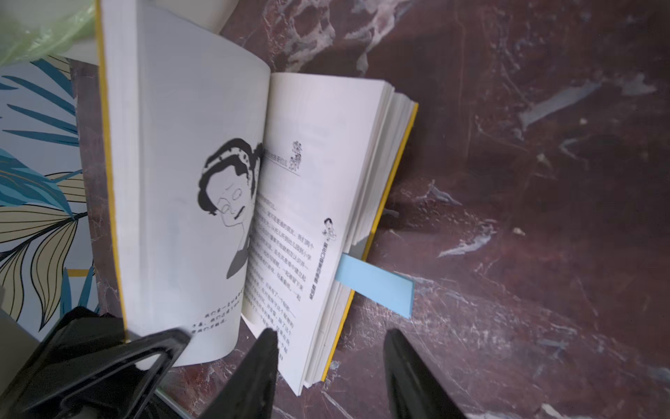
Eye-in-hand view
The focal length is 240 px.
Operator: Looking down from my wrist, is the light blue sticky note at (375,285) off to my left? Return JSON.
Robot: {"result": false}
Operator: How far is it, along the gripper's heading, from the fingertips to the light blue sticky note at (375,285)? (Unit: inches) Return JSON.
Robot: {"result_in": 1.7}
